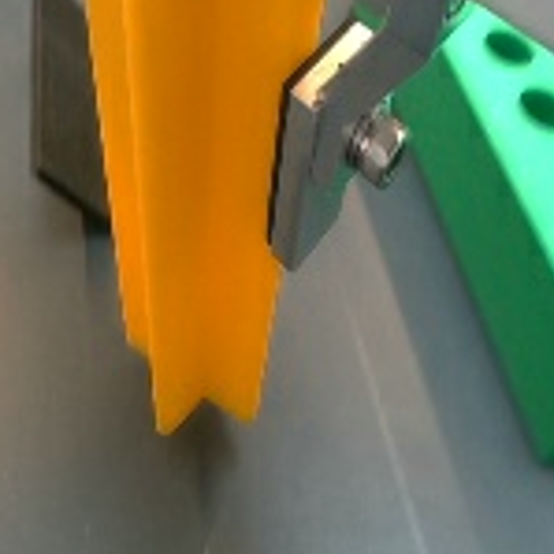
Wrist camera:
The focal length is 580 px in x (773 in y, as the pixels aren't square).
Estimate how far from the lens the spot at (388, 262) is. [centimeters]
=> It's roughly 27.7 cm from the lens.
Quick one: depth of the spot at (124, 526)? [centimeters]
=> About 20.6 cm from the camera.
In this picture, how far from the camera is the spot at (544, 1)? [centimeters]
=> Somewhere near 6.6 cm.
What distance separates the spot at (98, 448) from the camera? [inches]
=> Somewhere near 8.6 in.
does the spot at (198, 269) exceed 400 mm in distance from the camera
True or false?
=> False.
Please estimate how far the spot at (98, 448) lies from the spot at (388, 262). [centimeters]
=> approx 14.4 cm
